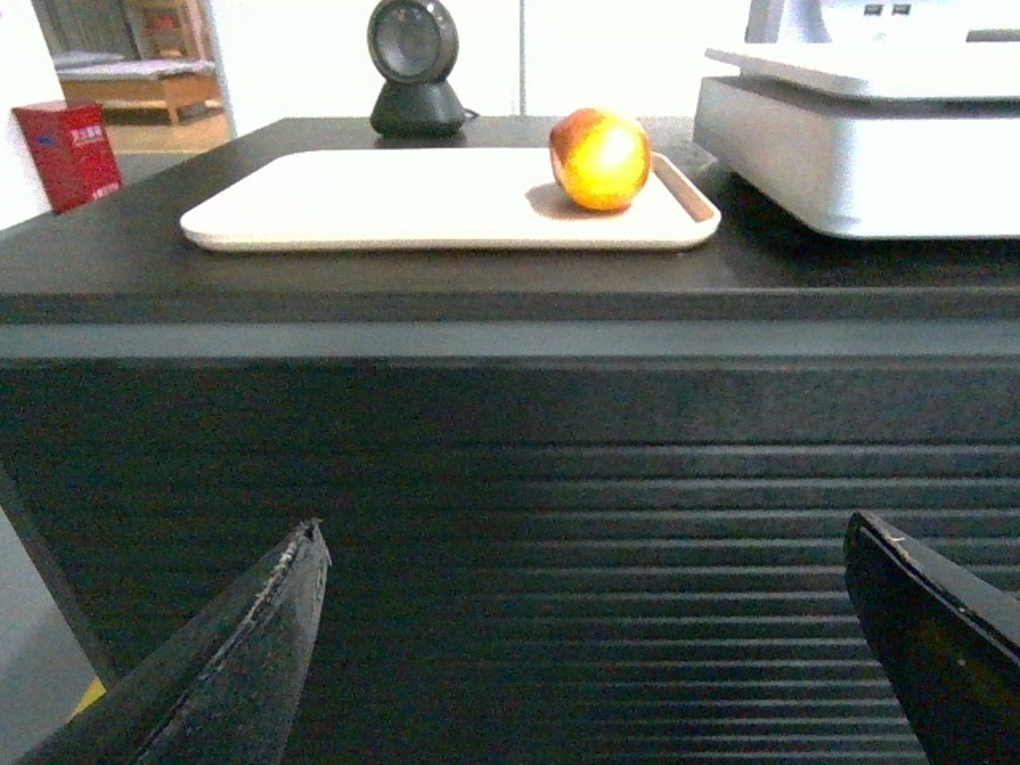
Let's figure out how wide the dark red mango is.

about 6 cm

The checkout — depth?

about 34 cm

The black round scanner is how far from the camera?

about 66 cm

